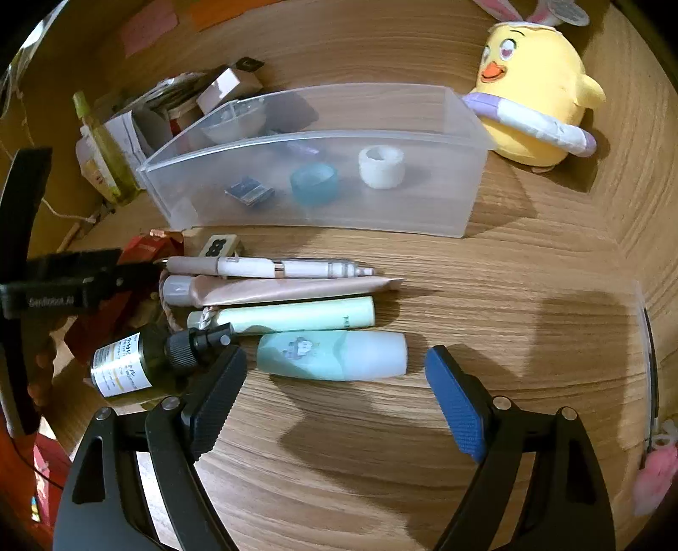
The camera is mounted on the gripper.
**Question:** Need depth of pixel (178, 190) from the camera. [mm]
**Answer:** 178 millimeters

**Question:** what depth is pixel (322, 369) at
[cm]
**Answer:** 11.3 centimeters

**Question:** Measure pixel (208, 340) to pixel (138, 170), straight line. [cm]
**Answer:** 16.4 centimeters

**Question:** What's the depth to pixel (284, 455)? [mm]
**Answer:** 100 millimeters

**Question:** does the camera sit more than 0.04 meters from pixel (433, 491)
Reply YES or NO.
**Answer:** YES

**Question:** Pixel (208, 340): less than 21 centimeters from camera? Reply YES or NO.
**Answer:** YES

